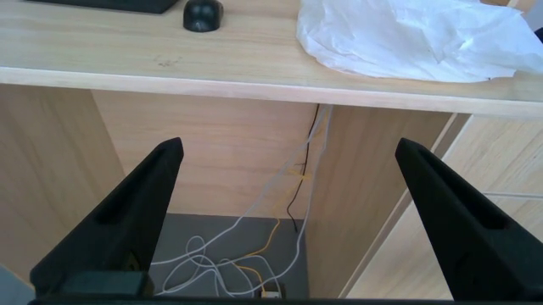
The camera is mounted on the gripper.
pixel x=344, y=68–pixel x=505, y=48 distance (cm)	15
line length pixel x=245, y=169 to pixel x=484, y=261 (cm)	106
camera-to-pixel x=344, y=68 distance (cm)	34
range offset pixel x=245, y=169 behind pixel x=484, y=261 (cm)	105
